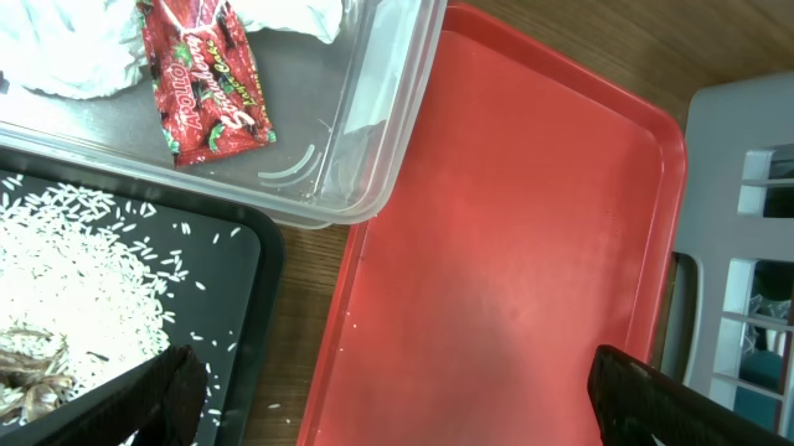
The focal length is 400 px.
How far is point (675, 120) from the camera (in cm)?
38.8
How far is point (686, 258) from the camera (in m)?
0.37
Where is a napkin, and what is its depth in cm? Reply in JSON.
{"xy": [75, 50], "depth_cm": 18.9}
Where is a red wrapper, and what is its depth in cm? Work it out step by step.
Location: (204, 81)
Edge pixels: (154, 88), (254, 60)
Apparent span = √((254 − 154)² + (88 − 60)²) = 104 px
True span ≈ 5.3 cm
Depth = focal length × true span / apparent span = 400 × 5.3 / 104 = 20.4 cm
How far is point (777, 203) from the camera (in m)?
0.32
